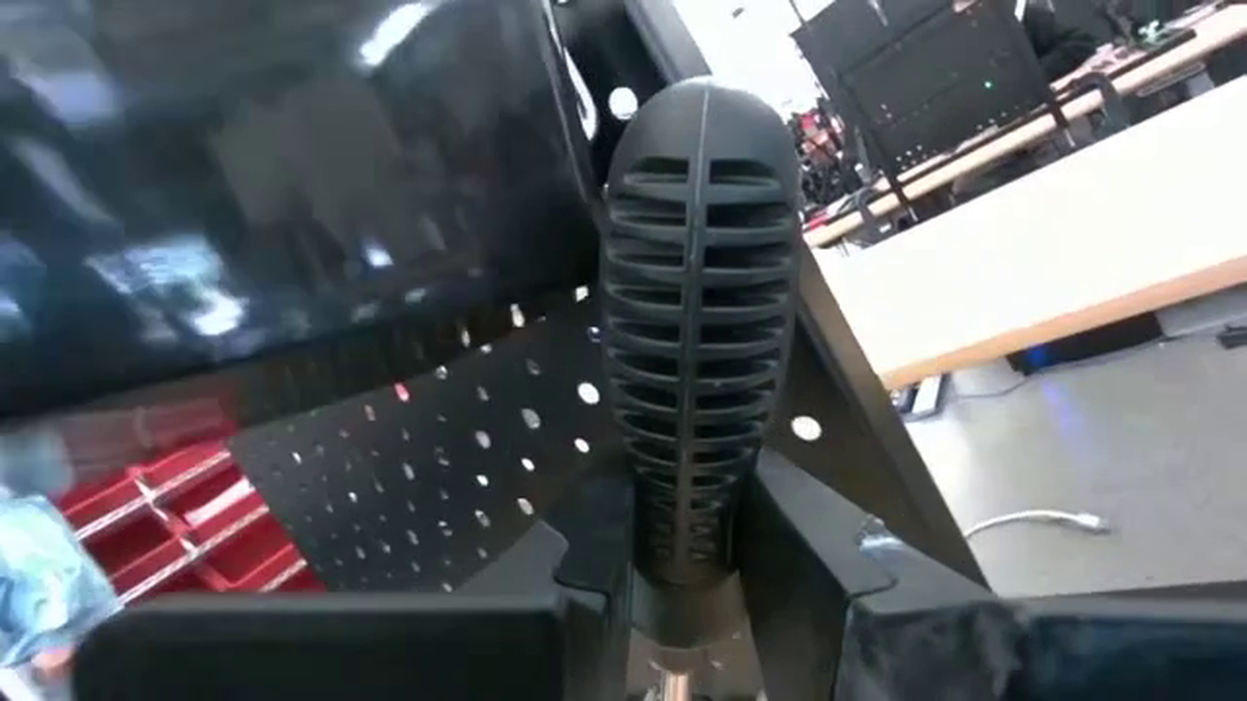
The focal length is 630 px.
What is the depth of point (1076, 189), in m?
0.87
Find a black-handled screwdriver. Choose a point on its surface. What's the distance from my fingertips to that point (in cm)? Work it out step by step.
Where the fingertips would meet: pixel (687, 459), depth ~ 10.9 cm
Black-handled screwdriver: pixel (696, 293), depth ~ 7.5 cm
Ahead = object depth - fingertip depth = 7.5 - 10.9 = -3.4 cm
Right of the fingertips ~ -0.2 cm
Down from the fingertips ~ -2.6 cm
Total distance = sqrt(ahead**2 + right**2 + down**2) = sqrt((-3.4)**2 + (-0.2)**2 + (-2.6)**2) = 4.3 cm
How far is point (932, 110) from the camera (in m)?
1.81
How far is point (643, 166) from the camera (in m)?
0.08
